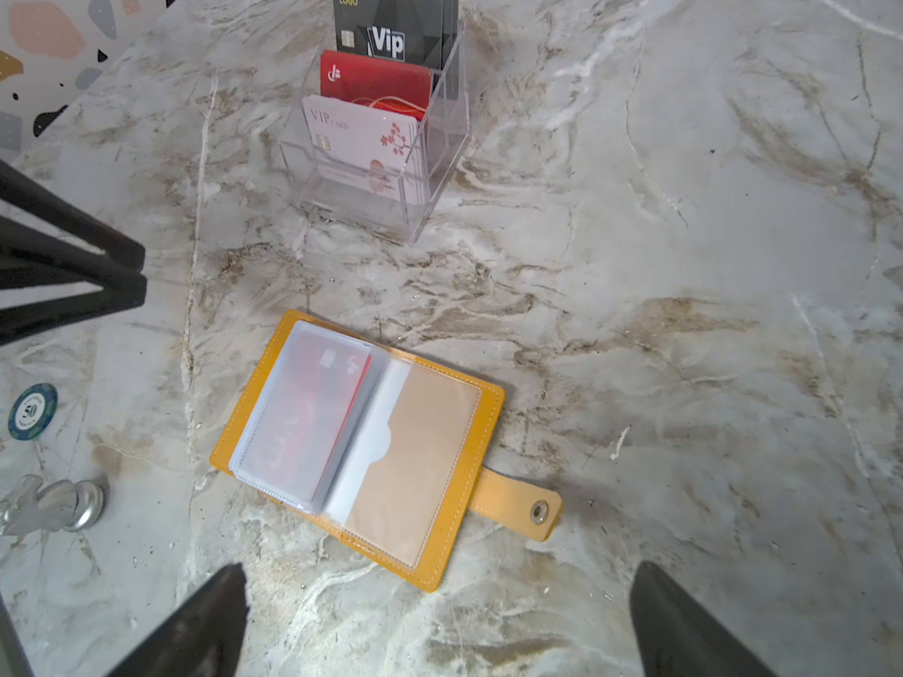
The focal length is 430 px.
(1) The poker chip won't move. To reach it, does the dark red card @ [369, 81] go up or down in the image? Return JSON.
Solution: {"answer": "down"}
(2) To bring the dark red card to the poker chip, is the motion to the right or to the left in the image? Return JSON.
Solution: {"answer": "left"}
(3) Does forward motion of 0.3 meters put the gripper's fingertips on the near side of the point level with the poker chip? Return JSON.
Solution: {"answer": false}
